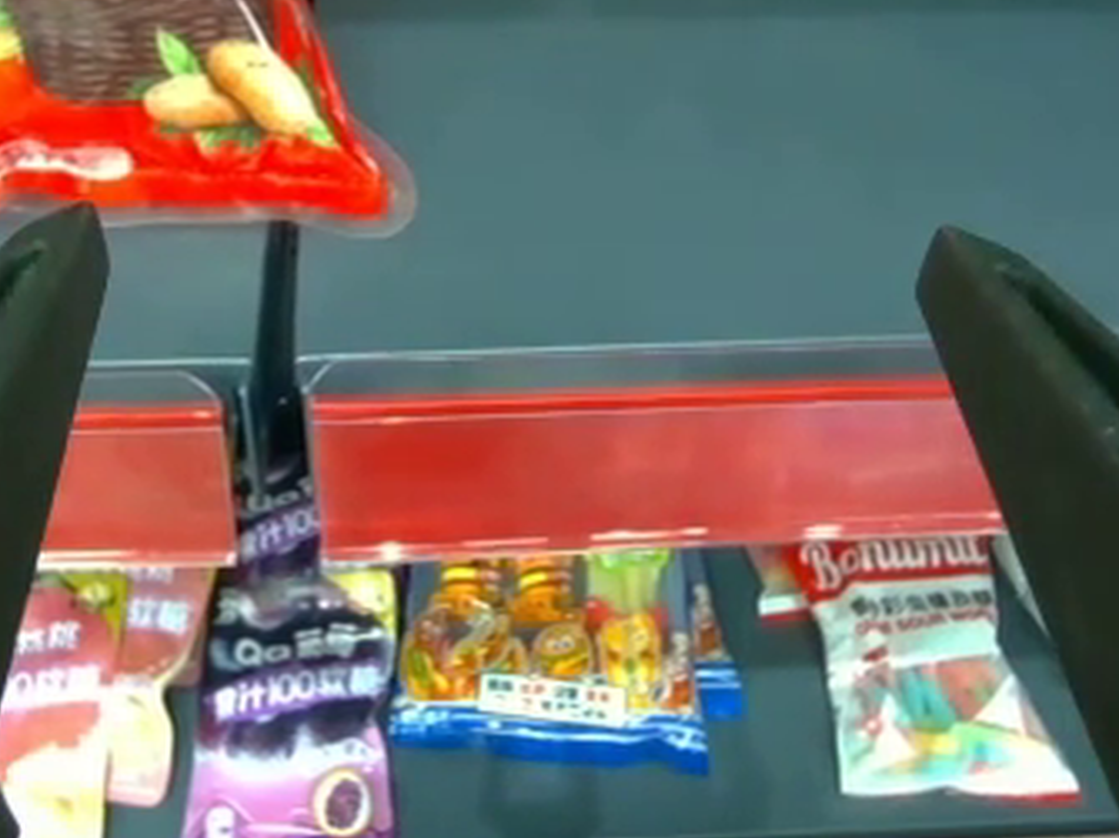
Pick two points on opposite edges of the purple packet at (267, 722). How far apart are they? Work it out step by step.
Actual span ≈ 10.2 cm
Endpoints: (198, 722), (379, 722)
Span in pixels = 379 - 198 = 181 px
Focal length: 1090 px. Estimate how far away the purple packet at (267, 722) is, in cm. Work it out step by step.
Depth = focal length × actual span / span in pixels = 1090 × 10.2 / 181 = 61.4 cm
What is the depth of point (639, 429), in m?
0.237
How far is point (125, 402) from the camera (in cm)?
24.1
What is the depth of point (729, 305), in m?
0.257
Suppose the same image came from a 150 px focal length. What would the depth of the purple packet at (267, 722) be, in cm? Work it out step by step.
Depth = focal length × actual span / span in pixels = 150 × 10.2 / 181 = 8.5 cm
